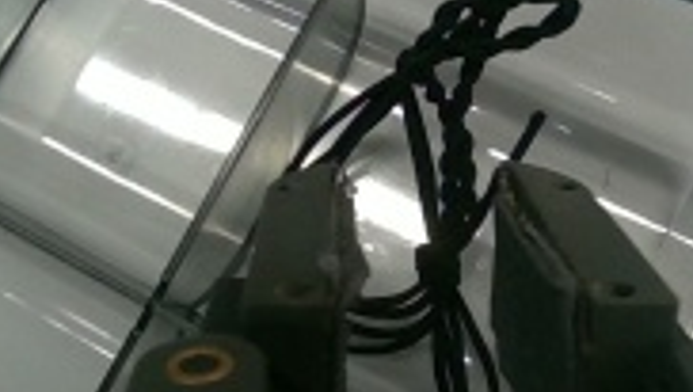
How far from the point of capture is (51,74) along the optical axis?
0.491ft

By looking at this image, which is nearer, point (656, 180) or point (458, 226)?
point (458, 226)

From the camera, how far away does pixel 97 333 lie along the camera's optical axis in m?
0.138

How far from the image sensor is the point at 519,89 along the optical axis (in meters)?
0.135

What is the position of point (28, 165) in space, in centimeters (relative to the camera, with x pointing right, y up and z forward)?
(-5.6, 0.5, 14.6)

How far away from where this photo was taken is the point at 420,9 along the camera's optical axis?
14.0 cm

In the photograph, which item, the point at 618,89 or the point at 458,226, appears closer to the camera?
the point at 458,226

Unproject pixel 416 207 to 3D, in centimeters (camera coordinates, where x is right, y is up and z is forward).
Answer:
(1.1, -0.2, 13.3)

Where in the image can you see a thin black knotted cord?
[451, 135]

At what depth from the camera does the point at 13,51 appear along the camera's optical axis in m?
0.152

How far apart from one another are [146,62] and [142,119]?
0.011 meters

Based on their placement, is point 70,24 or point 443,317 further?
point 70,24

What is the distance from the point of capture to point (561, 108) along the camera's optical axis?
134 millimetres

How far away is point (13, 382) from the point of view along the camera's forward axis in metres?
0.138

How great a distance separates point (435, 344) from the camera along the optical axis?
12.4cm

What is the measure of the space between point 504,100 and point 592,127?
0.015 m

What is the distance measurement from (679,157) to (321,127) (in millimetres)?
57
